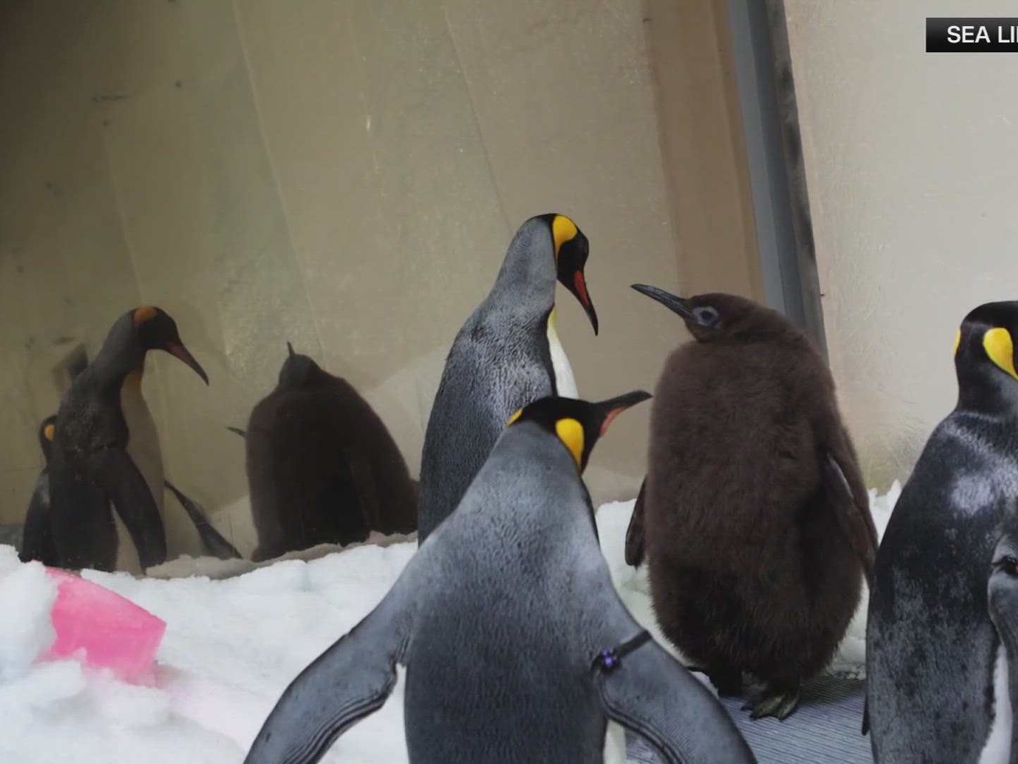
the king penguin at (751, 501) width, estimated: 1.5 ft
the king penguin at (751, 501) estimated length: 2.7 ft
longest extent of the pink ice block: 0.8 ft
